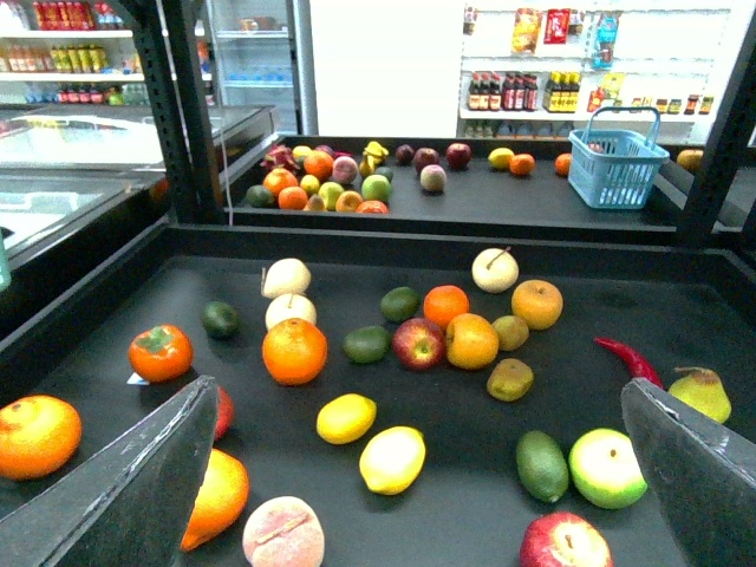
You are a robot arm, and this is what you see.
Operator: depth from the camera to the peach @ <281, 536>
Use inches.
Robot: The camera is 17.4 in from the peach @ <281, 536>.
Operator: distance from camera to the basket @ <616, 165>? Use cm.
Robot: Its depth is about 131.9 cm.
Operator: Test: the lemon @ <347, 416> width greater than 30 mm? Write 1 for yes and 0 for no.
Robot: 1
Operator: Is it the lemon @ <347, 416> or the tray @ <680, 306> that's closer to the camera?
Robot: The lemon sits closer.
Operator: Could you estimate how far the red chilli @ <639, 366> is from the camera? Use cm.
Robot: The red chilli @ <639, 366> sits about 71.1 cm away.
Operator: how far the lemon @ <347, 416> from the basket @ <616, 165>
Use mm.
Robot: Best guess: 1131 mm.
